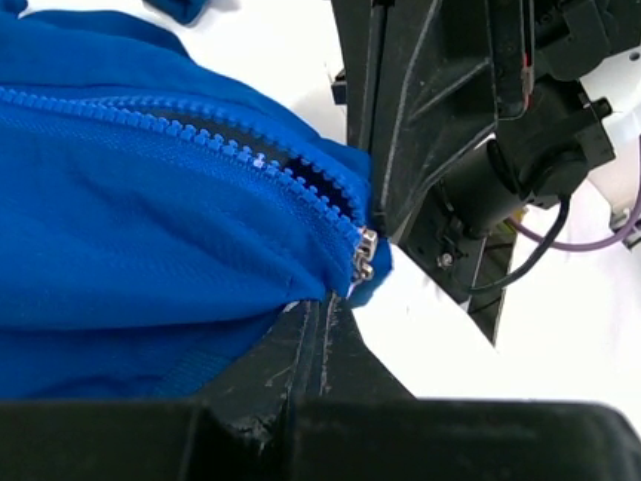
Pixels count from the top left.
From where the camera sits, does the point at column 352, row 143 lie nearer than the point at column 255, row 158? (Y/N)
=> N
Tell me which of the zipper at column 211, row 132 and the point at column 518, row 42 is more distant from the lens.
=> the point at column 518, row 42
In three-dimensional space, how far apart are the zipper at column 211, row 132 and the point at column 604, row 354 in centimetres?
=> 53.8 centimeters
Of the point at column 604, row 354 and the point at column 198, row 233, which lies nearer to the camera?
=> the point at column 198, row 233
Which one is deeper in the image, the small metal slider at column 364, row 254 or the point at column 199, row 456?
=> the small metal slider at column 364, row 254
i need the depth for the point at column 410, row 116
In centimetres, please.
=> 17.8 centimeters
